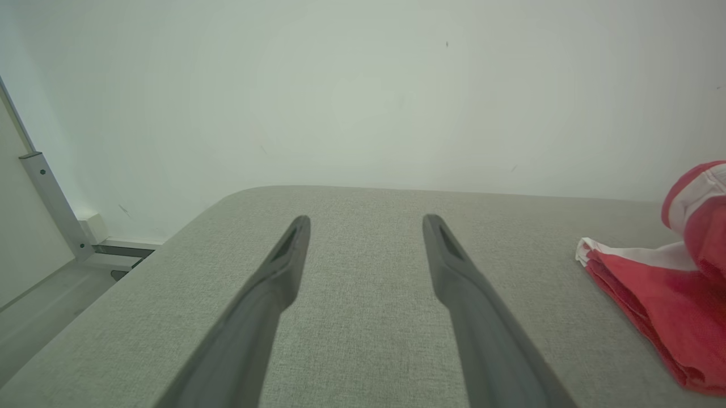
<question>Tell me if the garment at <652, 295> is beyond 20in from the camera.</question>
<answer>nope</answer>
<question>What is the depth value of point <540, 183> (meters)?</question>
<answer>Depth: 0.639m.</answer>
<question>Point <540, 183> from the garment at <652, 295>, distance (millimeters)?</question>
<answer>approx 477mm</answer>
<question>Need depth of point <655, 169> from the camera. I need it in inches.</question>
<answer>23.5in.</answer>
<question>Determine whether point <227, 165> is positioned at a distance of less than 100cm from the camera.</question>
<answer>yep</answer>
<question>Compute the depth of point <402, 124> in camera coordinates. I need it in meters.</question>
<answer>Around 0.610m.</answer>
